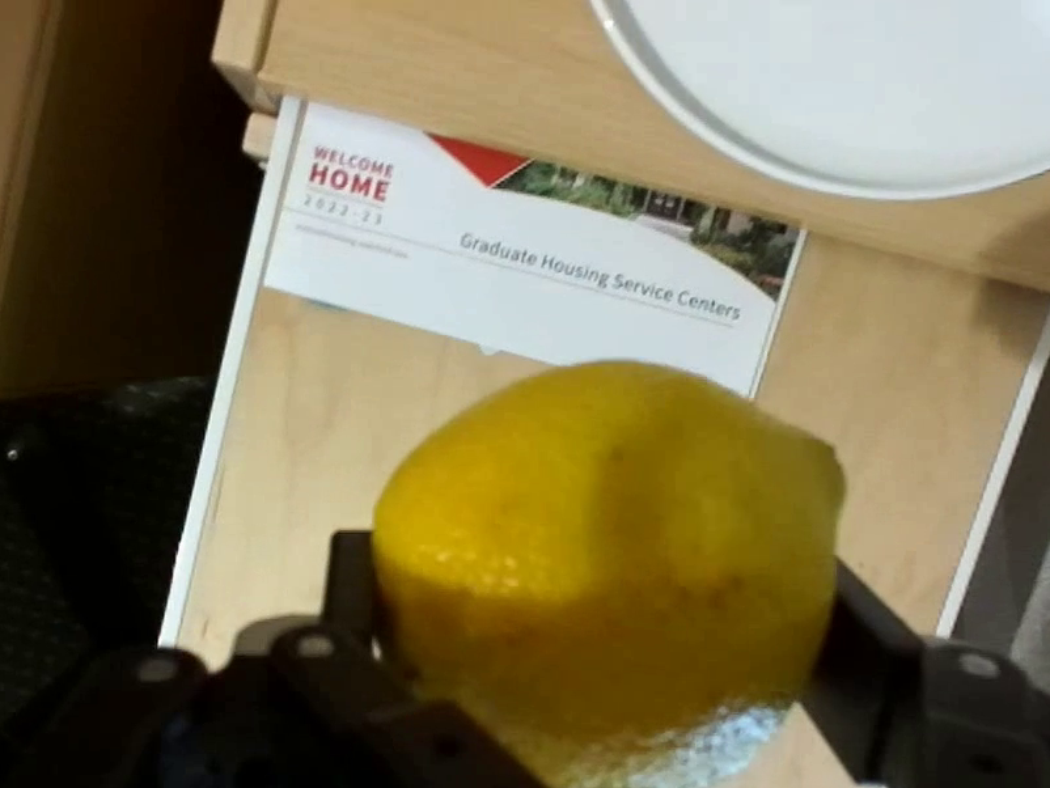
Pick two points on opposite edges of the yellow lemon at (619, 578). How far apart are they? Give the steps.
Real size ≈ 6.7 cm
Opposite edges: (401, 462), (807, 678)
Size in the image = √((807 - 401)² + (678 - 462)²) = 460 px
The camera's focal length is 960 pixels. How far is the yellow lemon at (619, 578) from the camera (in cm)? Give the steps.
Depth = focal length · real size / size in the image = 960 · 6.7 / 460 = 14.0 cm
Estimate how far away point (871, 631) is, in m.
0.13
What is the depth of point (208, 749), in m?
0.11
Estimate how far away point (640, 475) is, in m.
0.14
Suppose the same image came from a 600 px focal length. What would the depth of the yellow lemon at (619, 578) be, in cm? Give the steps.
Depth = focal length · real size / size in the image = 600 · 6.7 / 460 = 8.7 cm
